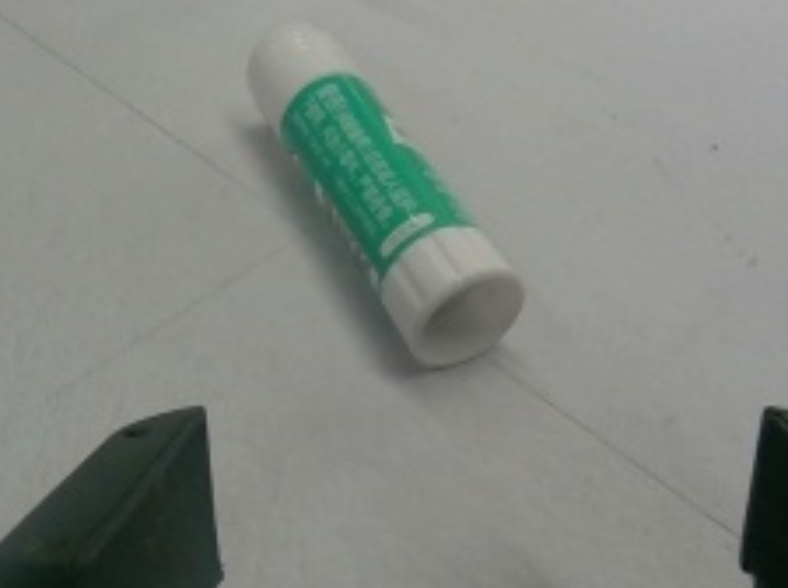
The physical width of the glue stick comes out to 2.2 cm.
